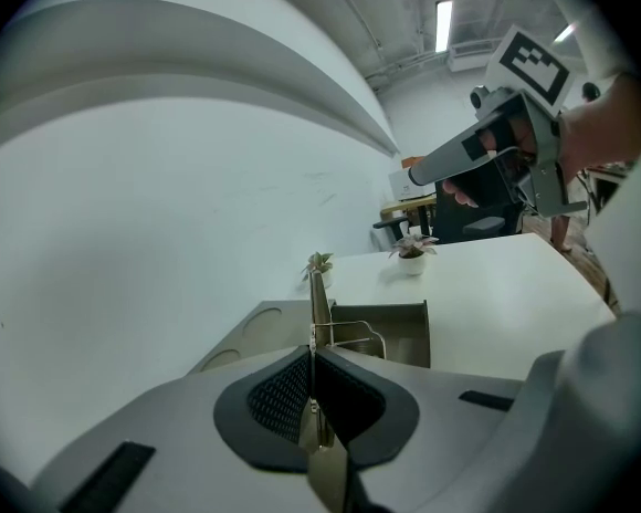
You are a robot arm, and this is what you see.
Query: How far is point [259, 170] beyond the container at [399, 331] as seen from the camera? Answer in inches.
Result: 7.2
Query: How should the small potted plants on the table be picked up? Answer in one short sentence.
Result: Grip each one gently by its pot and keep it upright, so the leaves aren't crushed.
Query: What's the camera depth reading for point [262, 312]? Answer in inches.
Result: 12.2
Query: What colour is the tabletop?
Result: White
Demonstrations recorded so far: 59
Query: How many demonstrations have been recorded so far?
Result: 59 demonstrations
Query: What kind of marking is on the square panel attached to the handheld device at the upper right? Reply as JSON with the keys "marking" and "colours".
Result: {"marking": "blocky square fiducial marker", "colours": ["black", "white"]}
